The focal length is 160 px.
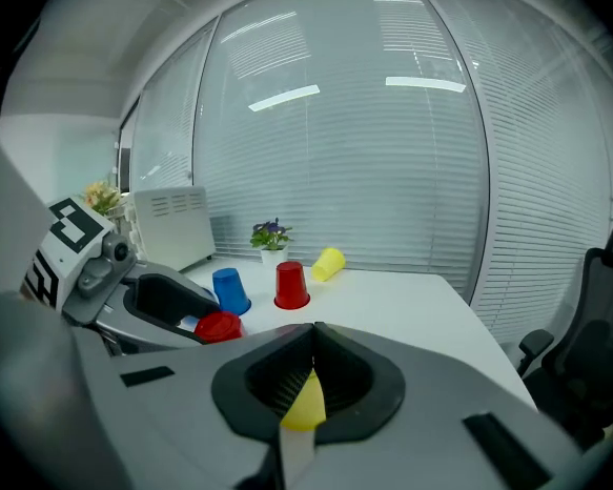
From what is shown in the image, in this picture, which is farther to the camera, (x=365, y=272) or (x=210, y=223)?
(x=210, y=223)

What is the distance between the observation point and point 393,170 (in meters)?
0.366

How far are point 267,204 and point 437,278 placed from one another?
1.836 feet

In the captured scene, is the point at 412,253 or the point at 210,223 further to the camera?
the point at 210,223

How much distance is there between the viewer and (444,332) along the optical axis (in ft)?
0.579

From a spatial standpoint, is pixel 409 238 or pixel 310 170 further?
pixel 310 170

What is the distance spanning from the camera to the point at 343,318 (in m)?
0.251

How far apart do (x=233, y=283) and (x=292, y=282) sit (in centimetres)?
10.5

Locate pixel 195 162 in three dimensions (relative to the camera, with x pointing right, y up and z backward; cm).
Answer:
(-50.2, 36.6, -58.7)

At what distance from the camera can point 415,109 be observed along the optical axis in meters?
0.296

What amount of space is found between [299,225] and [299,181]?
5.40 inches

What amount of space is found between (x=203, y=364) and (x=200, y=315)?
14.3cm

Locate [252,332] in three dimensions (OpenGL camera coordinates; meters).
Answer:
(-0.085, -0.137, -0.226)

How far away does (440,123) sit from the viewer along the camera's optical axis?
0.923 ft

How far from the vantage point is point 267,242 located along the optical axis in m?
0.429

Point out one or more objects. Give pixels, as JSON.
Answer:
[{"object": "yellow cup", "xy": [305, 401]}]

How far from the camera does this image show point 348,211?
436 millimetres

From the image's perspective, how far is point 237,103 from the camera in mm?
467
